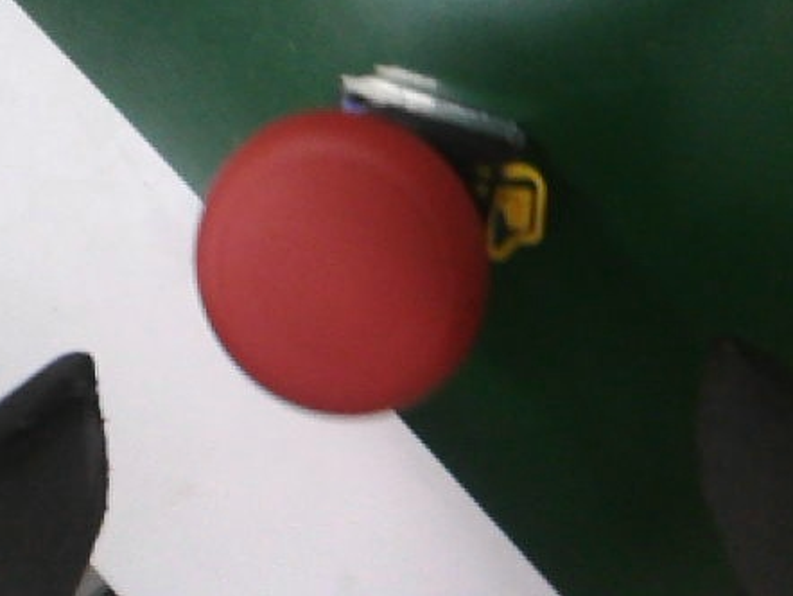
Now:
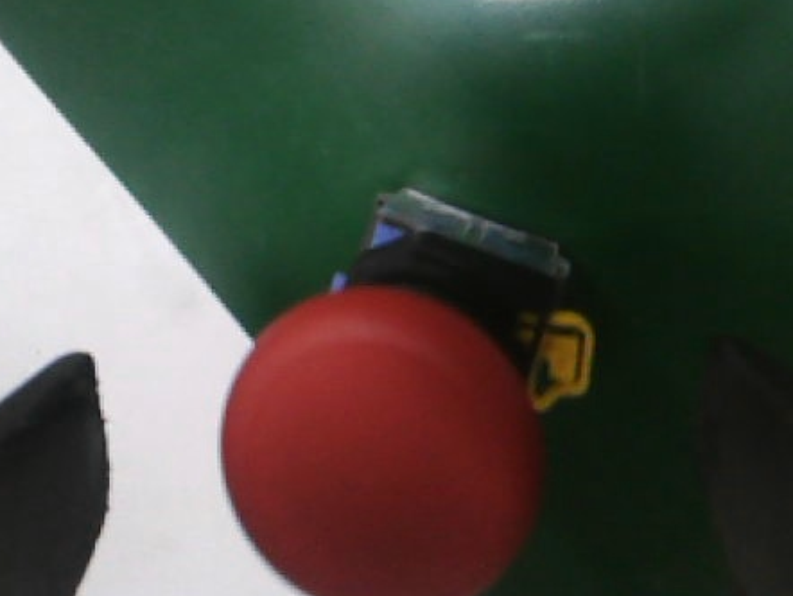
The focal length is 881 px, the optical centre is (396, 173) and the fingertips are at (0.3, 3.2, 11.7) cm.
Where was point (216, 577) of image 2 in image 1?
[235, 518]
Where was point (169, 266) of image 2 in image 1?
[178, 219]
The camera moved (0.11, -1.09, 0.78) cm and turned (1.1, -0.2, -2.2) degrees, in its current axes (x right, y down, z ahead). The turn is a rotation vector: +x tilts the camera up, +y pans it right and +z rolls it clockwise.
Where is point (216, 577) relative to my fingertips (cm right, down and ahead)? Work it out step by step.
Same point in image 1: (235, 518)
Lens distortion: small
Without the rotation = (235, 518) rotated by (-1.1, 0.2, 2.2) degrees = (223, 531)
Parallax in y = 531 - 577 = -46 px
Pixels from centre = 531 - 173 = 358 px
Depth = (focal length * move down - pixels from centre * move ahead) / parallax = (881 * (-1.09) - 358 * 0.78) / (-46) = (-960.29 - 279.24) / (-46) = -1239.53 / (-46) = 26.9 cm
Right of the camera: about -5.5 cm
Down from the camera: about 12.2 cm
Offset = (right, down, depth) - fingertips = (-5.5, 12.2, 26.9) - (0.3, 3.2, 11.7) = (-5.8, 9.0, 15.2) cm
Between the fingers? no
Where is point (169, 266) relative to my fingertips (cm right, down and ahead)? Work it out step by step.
Same point in image 1: (178, 219)
Lens distortion: small
Without the rotation = (178, 219) rotated by (-1.1, 0.2, 2.2) degrees = (179, 228)
Parallax in y = 228 - 266 = -38 px
Pixels from centre = 228 - 173 = 55 px
Depth = (focal length * move down - pixels from centre * move ahead) / parallax = (881 * (-1.09) - 55 * 0.78) / (-38) = (-960.29 - 42.9) / (-38) = -1003.19 / (-38) = 26.4 cm
Right of the camera = (x - centre x) * depth / focal length = (169 - 396) * 26.4 / 881 = -6.8 cm
Down from the camera = (y - centre y) * depth / focal length = (266 - 173) * 26.4 / 881 = 2.8 cm
Offset = (right, down, depth) - fingertips = (-6.8, 2.8, 26.4) - (0.3, 3.2, 11.7) = (-7.1, -0.4, 14.7) cm
Between the fingers? no
